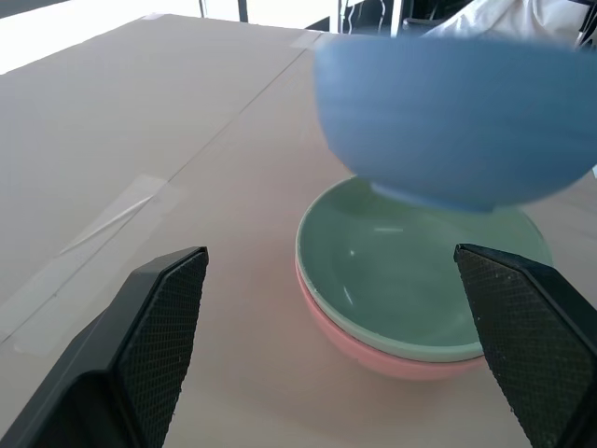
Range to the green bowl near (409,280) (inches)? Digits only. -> 10
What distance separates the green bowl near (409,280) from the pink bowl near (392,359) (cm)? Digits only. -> 9
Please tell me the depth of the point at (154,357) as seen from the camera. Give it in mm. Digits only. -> 67
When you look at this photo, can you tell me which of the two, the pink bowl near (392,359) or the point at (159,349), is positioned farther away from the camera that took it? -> pink bowl near (392,359)
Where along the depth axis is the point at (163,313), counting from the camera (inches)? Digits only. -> 3
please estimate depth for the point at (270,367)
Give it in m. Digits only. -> 0.22
